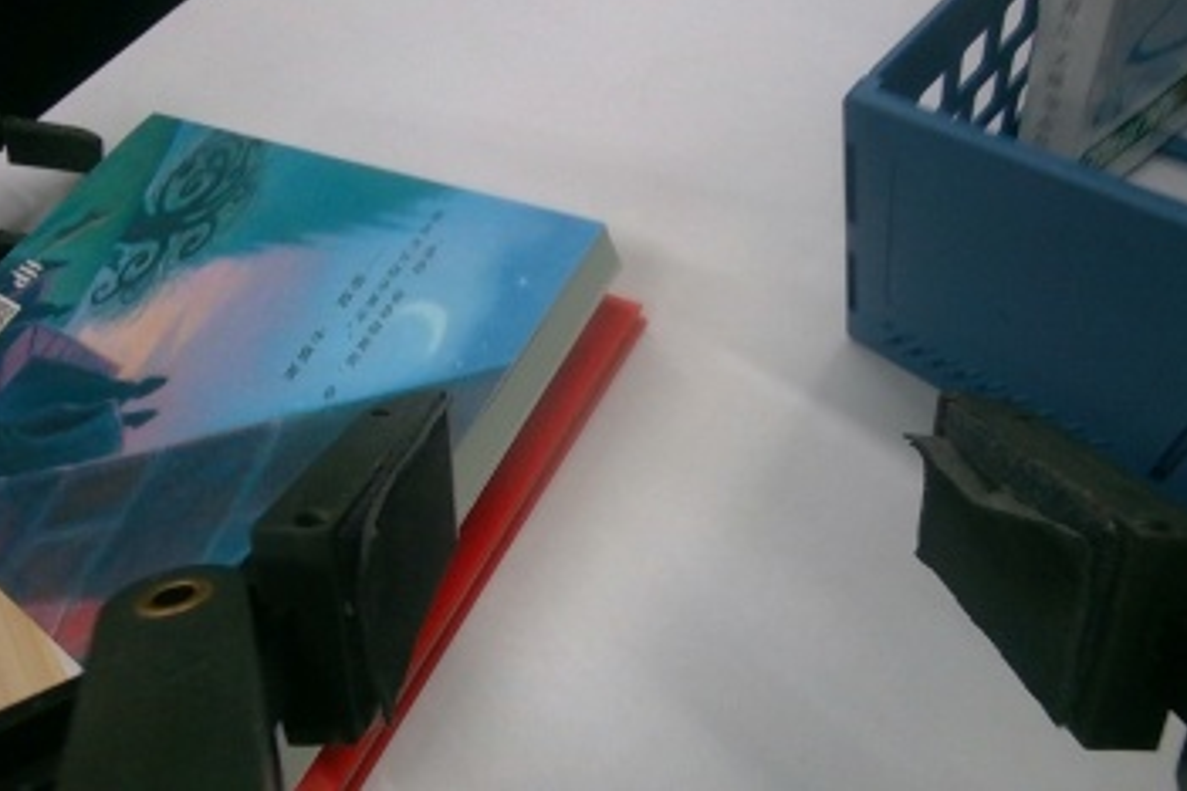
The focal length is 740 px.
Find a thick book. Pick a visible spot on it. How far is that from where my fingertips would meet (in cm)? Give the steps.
Where the fingertips would meet: pixel (679, 429), depth ≈ 11.2 cm
Thick book: pixel (255, 285), depth ≈ 23.8 cm
Forward = object depth − fingertip depth = 23.8 − 11.2 = 12.6 cm
Right of the fingertips ≈ -12.8 cm
Down from the fingertips ≈ -3.9 cm
Distance = √(forward² + right² + down²) = √(12.6² + (-12.8)² + (-3.9)²) = 18.4 cm
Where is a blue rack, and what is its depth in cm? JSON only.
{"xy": [1073, 295], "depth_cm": 14.3}
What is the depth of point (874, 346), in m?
0.213
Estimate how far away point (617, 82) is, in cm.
31.1
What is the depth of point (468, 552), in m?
0.209
